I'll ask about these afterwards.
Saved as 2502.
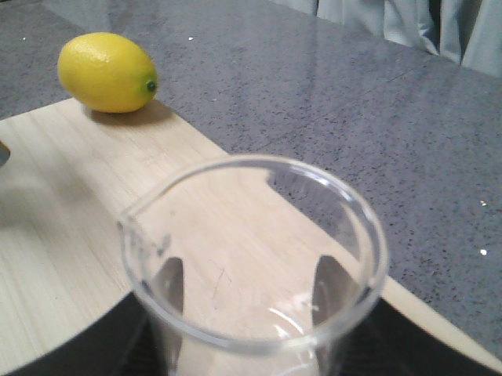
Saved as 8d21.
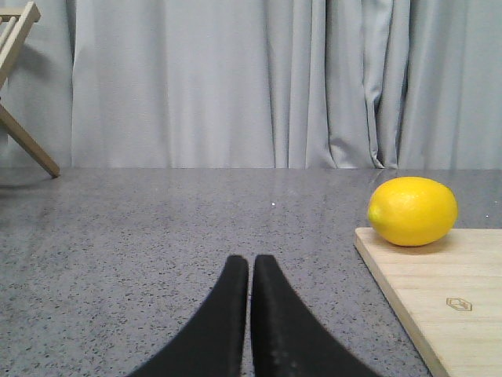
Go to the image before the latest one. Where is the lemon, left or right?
Left
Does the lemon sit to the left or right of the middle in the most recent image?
Right
